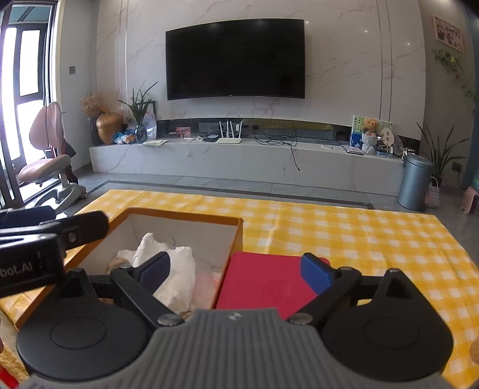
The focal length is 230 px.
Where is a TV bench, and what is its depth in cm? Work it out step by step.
Position in the image: (239, 159)
Endpoints: (244, 180), (248, 140)
Span in the image = √((248 − 244)² + (180 − 140)²) = 40 px
Real span ≈ 31.9 cm
Depth = focal length × real span ÷ span in the image = 230 × 31.9 ÷ 40 = 183.4 cm
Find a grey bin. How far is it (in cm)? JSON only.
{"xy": [415, 182], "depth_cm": 125.1}
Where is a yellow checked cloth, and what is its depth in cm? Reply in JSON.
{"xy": [359, 233], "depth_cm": 49.5}
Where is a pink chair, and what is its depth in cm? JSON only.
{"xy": [48, 162], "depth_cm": 118.5}
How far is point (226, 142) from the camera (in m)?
1.741
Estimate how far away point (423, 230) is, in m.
0.477
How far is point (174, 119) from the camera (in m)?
1.988
